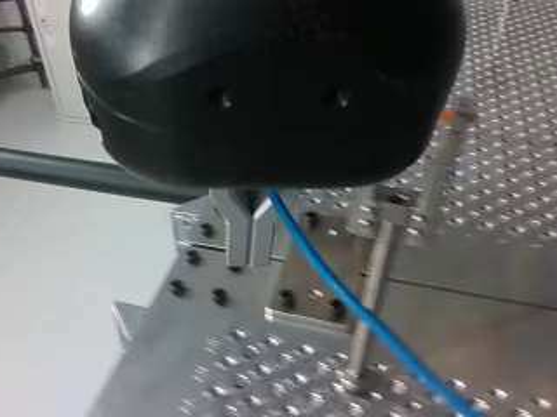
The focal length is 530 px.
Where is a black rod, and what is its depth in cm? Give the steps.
Position in the image: (33, 167)
Edge pixels: (15, 178), (19, 151)
Span in pixels = sqrt((19 - 15)^2 + (178 - 151)^2) = 27 px
Physical span: about 2.8 cm
Depth = focal length * physical span / span in pixels = 530 * 2.8 / 27 = 55.0 cm
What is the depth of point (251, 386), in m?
0.288
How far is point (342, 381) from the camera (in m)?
0.287
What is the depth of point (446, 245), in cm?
36.3
